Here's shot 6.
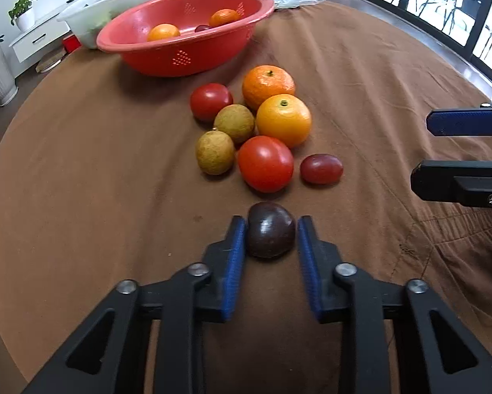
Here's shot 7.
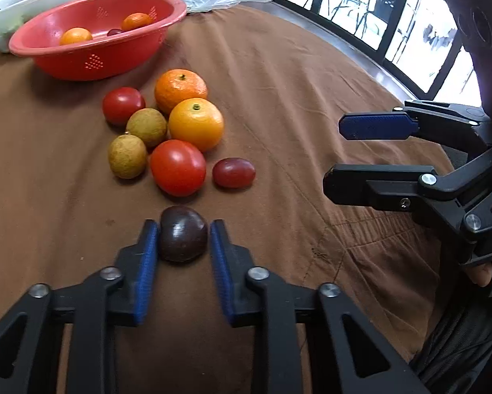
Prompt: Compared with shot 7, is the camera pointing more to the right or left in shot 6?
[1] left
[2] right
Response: [1] left

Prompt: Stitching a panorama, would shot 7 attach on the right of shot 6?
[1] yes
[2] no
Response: [1] yes

